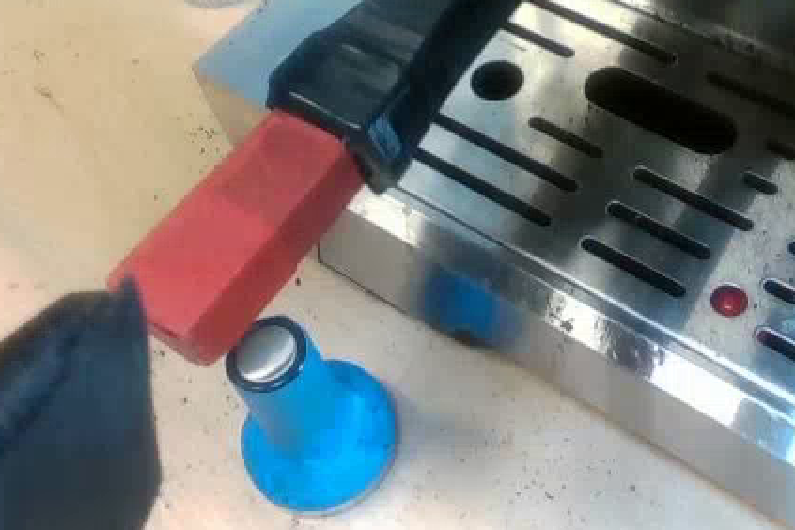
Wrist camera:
To fit around the blue tamper, the fingers should spread 4.7 centimeters.
Measured from the camera, the farther of the slotted drip tray and the wooden table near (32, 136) is the wooden table.
